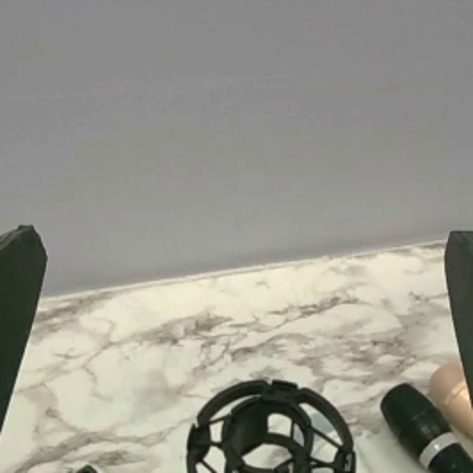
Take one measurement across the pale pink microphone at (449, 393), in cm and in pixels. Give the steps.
True size ~ 5.8 cm
Edge pixels: (443, 365), (459, 431)
Size in the image = sqrt((459 - 443)**2 + (431 - 365)**2) = 68 px
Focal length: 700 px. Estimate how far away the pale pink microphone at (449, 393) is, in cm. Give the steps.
Distance = focal length * true size / size in the image = 700 * 5.8 / 68 = 59.7 cm
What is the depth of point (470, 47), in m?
0.77
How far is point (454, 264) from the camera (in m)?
0.14
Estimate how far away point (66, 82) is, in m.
0.66
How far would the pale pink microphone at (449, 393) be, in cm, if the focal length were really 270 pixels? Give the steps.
Distance = focal length * true size / size in the image = 270 * 5.8 / 68 = 23.0 cm
